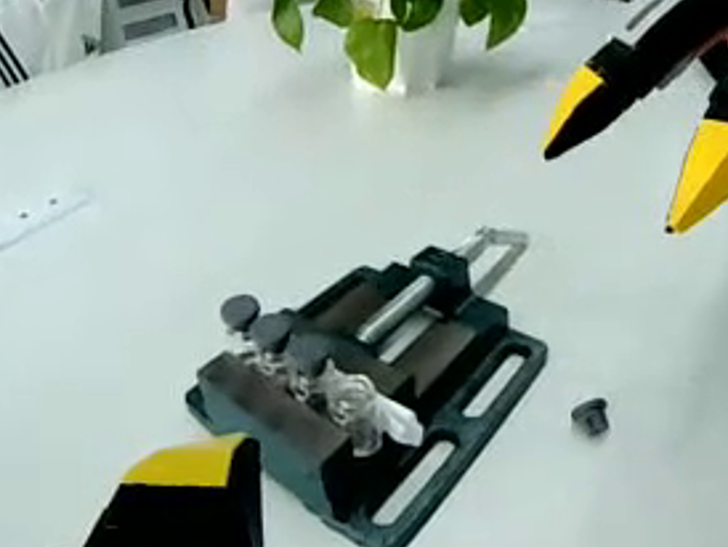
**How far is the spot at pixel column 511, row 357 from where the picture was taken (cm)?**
30.1 centimetres

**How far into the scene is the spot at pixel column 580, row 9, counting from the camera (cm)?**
138.5 centimetres

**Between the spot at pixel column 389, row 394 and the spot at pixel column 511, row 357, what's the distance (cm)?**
10.1 centimetres

